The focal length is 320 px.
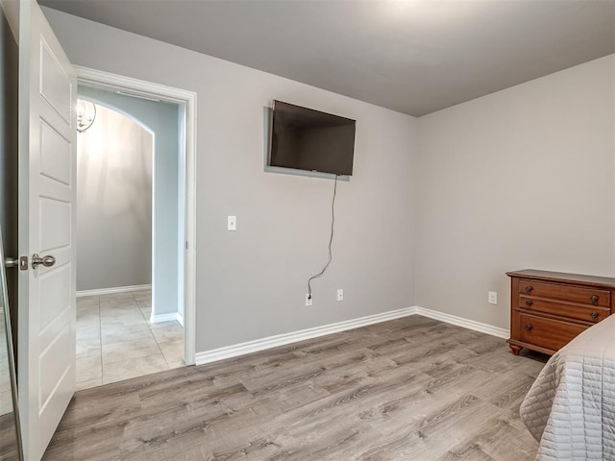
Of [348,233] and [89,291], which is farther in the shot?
[89,291]

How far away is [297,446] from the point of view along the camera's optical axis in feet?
5.06

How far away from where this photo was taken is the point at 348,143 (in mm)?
3098

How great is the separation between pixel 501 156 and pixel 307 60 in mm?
2038

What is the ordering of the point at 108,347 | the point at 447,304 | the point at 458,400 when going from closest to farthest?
the point at 458,400 → the point at 108,347 → the point at 447,304

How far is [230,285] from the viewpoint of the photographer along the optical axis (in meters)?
2.57

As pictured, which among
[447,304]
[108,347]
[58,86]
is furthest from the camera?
[447,304]

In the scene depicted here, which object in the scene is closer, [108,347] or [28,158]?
[28,158]

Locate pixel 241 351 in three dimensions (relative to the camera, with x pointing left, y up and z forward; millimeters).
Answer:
(547, -1001, 2621)

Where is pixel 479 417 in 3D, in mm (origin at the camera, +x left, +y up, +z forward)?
(-963, -1043, 1762)

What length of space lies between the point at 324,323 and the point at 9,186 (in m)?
2.53

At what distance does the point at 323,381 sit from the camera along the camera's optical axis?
2158mm

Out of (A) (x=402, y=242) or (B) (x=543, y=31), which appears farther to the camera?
(A) (x=402, y=242)

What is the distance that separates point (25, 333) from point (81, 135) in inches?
168

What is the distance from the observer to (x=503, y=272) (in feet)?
9.98

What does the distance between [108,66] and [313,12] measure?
1.39m

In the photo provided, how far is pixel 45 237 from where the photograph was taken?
1.47 m

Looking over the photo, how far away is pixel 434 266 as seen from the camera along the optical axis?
3.65m

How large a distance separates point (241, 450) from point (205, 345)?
3.54 ft

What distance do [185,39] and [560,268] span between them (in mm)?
3456

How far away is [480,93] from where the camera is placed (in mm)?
3080

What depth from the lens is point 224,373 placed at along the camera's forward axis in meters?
2.29

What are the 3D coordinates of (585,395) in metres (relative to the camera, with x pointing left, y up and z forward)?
(-0.89, -0.53, 1.01)
